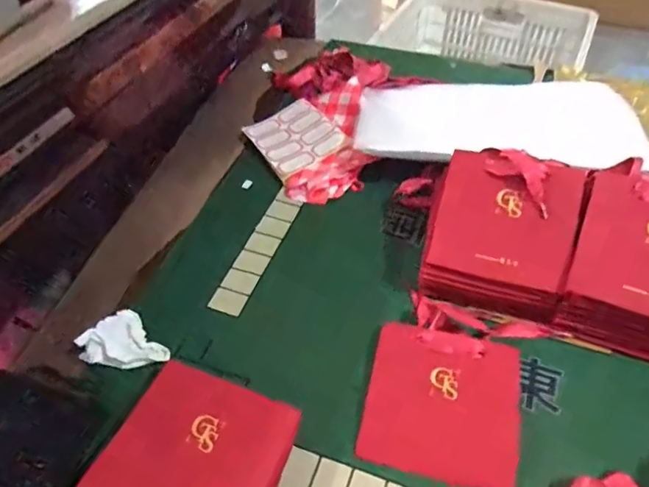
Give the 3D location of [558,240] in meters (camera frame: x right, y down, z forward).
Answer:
(0.239, -0.003, 0.547)

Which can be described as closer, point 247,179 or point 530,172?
point 530,172

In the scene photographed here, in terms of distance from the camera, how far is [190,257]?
24.75 inches

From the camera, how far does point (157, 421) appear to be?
0.464 meters

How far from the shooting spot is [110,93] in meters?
0.550

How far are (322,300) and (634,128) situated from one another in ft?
1.728

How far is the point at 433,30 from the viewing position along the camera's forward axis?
4.790ft

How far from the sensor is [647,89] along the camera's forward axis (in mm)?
879

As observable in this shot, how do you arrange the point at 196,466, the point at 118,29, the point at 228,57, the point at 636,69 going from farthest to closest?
1. the point at 636,69
2. the point at 228,57
3. the point at 118,29
4. the point at 196,466

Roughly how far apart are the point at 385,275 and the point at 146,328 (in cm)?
27.5

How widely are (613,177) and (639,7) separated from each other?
1912 mm

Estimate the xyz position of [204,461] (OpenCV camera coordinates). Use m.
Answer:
(-0.101, 0.184, 0.450)

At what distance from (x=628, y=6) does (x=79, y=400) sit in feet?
7.576

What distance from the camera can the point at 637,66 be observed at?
2.142 metres

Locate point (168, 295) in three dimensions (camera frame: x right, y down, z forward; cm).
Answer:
(-17.1, 5.7, 58.7)

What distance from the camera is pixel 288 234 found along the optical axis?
25.96 inches

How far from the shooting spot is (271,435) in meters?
0.452

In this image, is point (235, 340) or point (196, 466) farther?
point (235, 340)

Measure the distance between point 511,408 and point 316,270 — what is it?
25.8 cm

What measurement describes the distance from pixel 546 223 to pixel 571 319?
101mm

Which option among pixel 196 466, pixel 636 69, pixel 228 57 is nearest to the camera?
pixel 196 466

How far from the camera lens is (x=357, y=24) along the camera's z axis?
2.344 m
